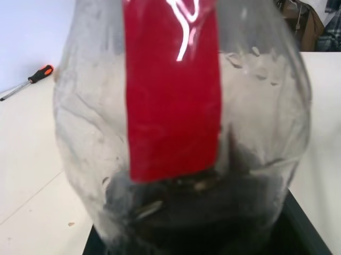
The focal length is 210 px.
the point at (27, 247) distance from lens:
20.4 cm
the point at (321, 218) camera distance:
18.8 cm
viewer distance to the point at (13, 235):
21.5 cm
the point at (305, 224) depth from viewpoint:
6.2 cm
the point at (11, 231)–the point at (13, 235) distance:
0.5 cm
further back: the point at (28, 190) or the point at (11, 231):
the point at (28, 190)
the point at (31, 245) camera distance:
20.4 cm
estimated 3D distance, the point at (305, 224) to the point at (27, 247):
24.5 cm
